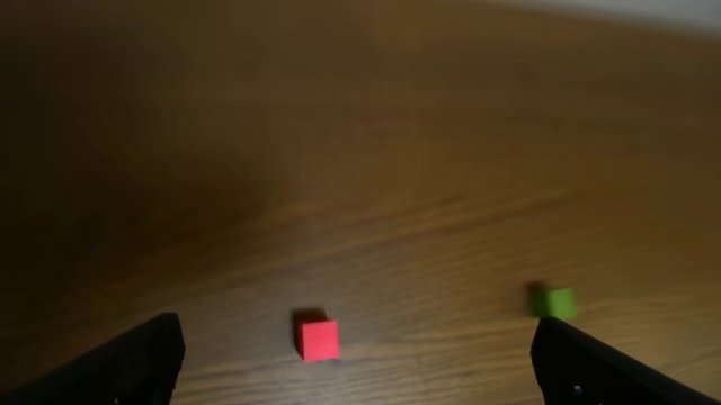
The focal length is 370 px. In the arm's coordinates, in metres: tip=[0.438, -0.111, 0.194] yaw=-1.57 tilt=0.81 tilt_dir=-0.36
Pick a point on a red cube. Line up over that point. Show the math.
Red cube: at (318, 339)
Going straight down, the gripper lands at: (277, 315)
Error right in the image ≈ 0.029 m
Error up in the image ≈ -0.015 m
Image right, in the arm's axes = (cos(yaw), sin(yaw)) = (cos(-1.57), sin(-1.57)) = (0.001, -1.000)
Image up, in the arm's axes = (-sin(yaw), cos(yaw)) = (1.000, 0.001)
Move = error right × image right + error up × image up = 0.029 × (0.001, -1.000) + (-0.015) × (1.000, 0.001) = (-0.015, -0.029) m
Goal = tip + move = (0.438, -0.111) + (-0.015, -0.029) = (0.423, -0.140) m
Distance to move = √((-0.015)² + (-0.029)²) = 0.033 m
Already lined up (within 0.02 m)? 0.033 ≥ 0.02, so no
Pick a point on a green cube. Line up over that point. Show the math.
Green cube: at (552, 303)
Going straight down, the gripper lands at: (277, 315)
Error right in the image ≈ 0.243 m
Error up in the image ≈ 0.017 m
Image right, in the arm's axes = (cos(yaw), sin(yaw)) = (cos(-1.57), sin(-1.57)) = (0.001, -1.000)
Image up, in the arm's axes = (-sin(yaw), cos(yaw)) = (1.000, 0.001)
Move = error right × image right + error up × image up = 0.243 × (0.001, -1.000) + 0.017 × (1.000, 0.001) = (0.017, -0.243) m
Goal = tip + move = (0.438, -0.111) + (0.017, -0.243) = (0.455, -0.354) m
Distance to move = √(0.017² + (-0.243)²) = 0.244 m
Already lined up (within 0.02 m)? 0.244 ≥ 0.02, so no
